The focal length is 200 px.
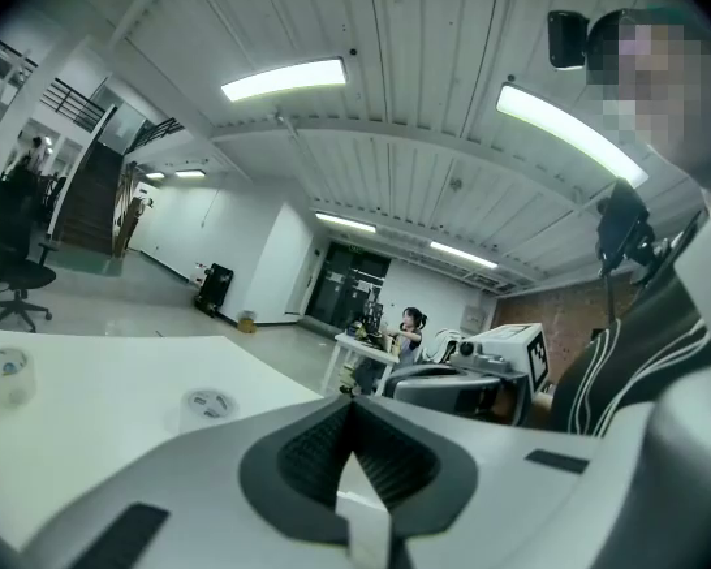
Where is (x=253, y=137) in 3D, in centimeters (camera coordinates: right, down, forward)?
(-93.3, -138.8, 148.7)

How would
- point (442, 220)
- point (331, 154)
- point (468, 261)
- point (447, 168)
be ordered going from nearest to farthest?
point (447, 168), point (331, 154), point (442, 220), point (468, 261)

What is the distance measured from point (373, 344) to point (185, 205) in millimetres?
3344

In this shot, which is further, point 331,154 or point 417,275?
point 417,275

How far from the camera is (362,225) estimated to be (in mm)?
2174

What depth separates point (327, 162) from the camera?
5.552ft

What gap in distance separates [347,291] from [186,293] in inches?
84.75

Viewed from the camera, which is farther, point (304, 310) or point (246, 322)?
point (304, 310)

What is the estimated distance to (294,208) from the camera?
2302 mm

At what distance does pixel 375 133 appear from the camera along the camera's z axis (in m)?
1.088

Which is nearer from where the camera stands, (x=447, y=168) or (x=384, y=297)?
(x=447, y=168)

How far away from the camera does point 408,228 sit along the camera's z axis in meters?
2.247

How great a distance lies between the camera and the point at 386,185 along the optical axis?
1.770 meters

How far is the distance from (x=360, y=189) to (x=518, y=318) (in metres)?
2.496

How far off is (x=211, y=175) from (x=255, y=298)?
205.4 centimetres

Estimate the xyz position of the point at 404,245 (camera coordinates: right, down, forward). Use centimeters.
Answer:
(67.7, -54.8, 268.1)

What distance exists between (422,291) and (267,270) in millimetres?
2149

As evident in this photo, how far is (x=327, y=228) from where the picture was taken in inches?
118.98

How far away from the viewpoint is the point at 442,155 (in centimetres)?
119.5

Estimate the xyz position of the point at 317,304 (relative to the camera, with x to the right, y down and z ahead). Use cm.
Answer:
(-60.2, 30.3, 301.9)

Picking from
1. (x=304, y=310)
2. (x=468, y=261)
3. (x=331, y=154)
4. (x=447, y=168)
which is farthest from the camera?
(x=304, y=310)

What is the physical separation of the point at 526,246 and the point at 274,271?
286.7cm

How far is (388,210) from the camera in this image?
2176 millimetres
